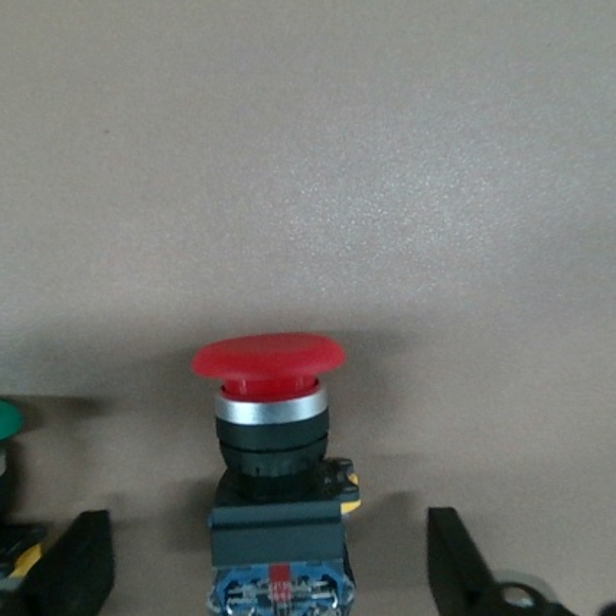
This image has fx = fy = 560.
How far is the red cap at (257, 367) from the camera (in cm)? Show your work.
Physical span ≈ 3.6 cm
Edge pixels: (192, 367), (333, 367)
Apparent span = 333 − 192 = 141 px
Distance from the camera = focal length × physical span ÷ apparent span = 560 × 3.6 ÷ 141 = 14.3 cm
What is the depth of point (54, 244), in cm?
15.8
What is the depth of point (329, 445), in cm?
16.4
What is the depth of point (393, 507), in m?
0.166
